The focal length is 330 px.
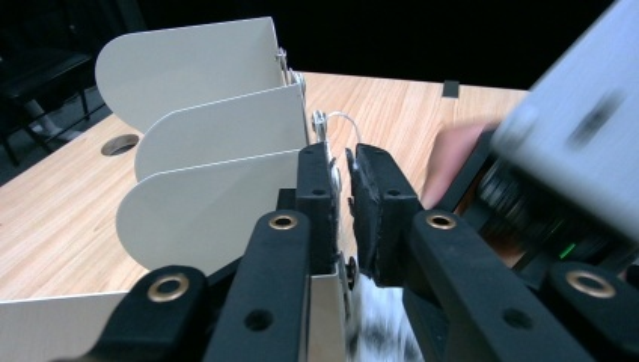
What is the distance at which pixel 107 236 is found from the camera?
31.9cm

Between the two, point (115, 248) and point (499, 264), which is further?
point (115, 248)

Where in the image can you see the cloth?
(377, 329)

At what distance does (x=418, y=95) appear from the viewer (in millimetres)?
454

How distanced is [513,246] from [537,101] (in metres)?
0.08

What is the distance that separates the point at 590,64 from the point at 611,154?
0.03 meters

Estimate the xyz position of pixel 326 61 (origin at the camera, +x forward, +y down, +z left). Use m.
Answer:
(0.891, -0.327, -0.019)

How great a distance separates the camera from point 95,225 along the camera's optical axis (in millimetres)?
333

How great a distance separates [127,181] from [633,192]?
0.42 meters

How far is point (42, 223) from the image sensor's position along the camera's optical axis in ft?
1.12

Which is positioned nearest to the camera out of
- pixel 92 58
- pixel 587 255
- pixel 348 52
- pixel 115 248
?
pixel 587 255

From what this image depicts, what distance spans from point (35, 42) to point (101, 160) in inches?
69.35

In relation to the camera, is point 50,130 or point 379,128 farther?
point 50,130

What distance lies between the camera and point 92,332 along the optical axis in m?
0.10

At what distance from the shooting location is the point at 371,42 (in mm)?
806

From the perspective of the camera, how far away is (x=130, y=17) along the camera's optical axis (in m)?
1.28

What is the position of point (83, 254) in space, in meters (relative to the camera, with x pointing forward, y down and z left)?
(0.305, 0.069, 0.222)

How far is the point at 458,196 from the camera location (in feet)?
0.46
